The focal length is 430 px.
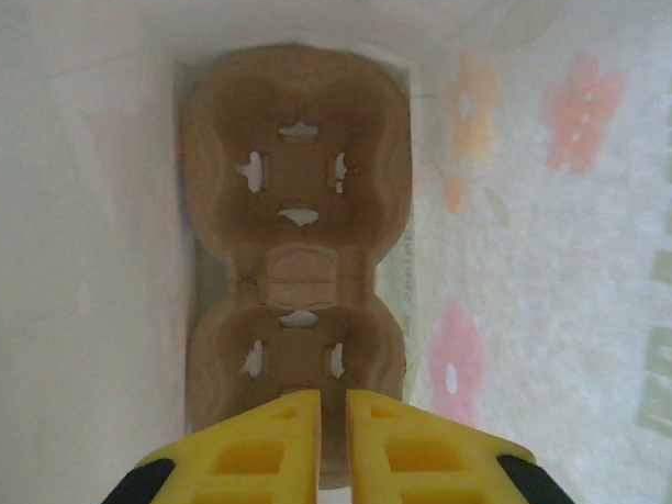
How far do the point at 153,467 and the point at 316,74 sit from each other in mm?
182

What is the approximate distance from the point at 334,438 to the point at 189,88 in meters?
0.194

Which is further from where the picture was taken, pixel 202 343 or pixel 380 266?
pixel 380 266

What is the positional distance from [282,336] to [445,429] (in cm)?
18.9

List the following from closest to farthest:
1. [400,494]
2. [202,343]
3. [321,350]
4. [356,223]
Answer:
[400,494], [202,343], [356,223], [321,350]

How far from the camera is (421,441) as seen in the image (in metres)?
0.071

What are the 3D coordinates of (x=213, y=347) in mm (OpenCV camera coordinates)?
(-59, 46, 209)

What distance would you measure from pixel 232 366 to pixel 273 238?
0.232 feet

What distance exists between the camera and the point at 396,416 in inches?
3.02

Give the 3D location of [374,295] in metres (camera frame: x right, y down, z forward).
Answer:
(0.019, 0.022, 0.213)

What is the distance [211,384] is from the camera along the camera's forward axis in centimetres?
20.9

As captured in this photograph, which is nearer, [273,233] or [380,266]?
[273,233]

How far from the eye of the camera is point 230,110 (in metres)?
0.207

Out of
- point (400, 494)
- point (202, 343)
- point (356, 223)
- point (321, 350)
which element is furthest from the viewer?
point (321, 350)

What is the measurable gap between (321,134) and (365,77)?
0.163 feet

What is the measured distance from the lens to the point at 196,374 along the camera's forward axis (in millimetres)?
208

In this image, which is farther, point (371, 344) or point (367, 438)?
point (371, 344)

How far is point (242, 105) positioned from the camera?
21.0cm

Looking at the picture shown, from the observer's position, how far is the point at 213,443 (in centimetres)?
6.8

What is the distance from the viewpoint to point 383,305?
21.2 cm

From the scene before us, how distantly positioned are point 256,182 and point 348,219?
56 mm

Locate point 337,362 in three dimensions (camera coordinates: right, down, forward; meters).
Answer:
(0.001, 0.067, 0.261)

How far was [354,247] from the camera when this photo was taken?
212 mm
